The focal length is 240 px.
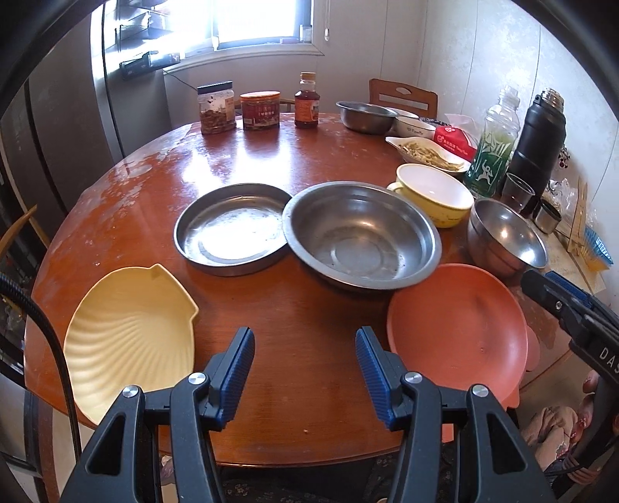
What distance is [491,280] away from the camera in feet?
0.607

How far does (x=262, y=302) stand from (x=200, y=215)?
0.144 metres

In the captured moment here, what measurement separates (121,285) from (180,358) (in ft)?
0.329

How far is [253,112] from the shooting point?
47.1 cm

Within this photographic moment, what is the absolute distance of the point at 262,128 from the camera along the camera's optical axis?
1.642 ft

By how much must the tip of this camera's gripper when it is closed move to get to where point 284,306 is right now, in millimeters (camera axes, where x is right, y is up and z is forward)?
(-18, 5, 65)

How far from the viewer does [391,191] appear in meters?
0.243

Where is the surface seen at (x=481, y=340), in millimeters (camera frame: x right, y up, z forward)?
(161, -65, 168)

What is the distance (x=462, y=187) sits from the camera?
0.888 feet

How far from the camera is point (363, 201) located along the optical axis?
9.94 inches

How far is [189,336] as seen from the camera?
154 millimetres

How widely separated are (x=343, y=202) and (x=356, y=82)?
133.7cm

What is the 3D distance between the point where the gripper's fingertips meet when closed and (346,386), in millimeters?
60

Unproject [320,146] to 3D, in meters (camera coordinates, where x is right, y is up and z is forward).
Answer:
(0.027, 0.249, 0.432)

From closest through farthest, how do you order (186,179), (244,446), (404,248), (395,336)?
(244,446), (395,336), (404,248), (186,179)

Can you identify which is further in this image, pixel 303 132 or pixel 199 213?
pixel 303 132

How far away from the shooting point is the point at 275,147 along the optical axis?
421 millimetres

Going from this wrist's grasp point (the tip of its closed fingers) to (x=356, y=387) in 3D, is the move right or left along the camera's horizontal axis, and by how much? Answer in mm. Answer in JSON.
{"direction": "right", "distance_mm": 36}

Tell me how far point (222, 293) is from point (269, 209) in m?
0.124

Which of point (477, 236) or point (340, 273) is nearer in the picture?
point (340, 273)

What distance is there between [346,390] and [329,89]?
4.862ft

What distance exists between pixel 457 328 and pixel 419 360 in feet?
0.178

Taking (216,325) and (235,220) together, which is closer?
(216,325)

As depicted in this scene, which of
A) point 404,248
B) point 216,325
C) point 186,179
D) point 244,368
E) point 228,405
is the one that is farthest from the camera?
point 186,179

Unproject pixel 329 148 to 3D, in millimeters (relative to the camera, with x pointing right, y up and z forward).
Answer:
(45, 240, 425)

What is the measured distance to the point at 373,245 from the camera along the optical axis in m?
0.244

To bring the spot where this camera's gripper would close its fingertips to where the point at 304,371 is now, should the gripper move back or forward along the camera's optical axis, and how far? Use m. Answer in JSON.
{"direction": "forward", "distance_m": 0.030}
